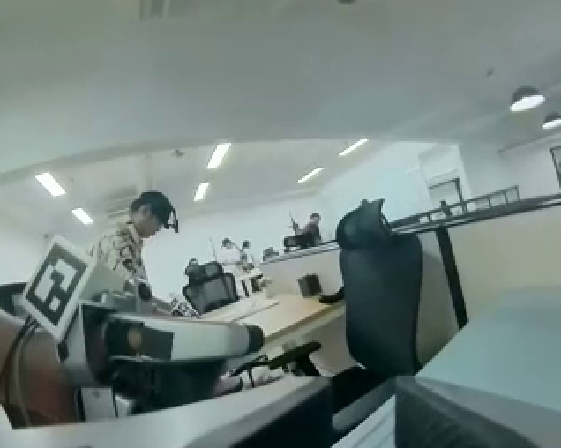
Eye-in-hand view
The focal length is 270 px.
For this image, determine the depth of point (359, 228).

98.2 cm

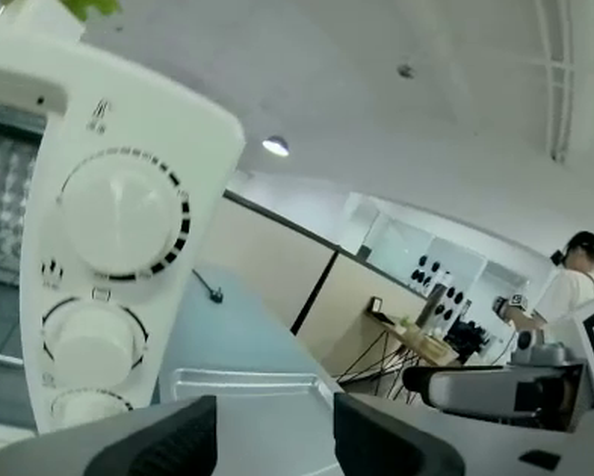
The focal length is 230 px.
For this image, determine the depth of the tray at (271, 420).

24.5 cm

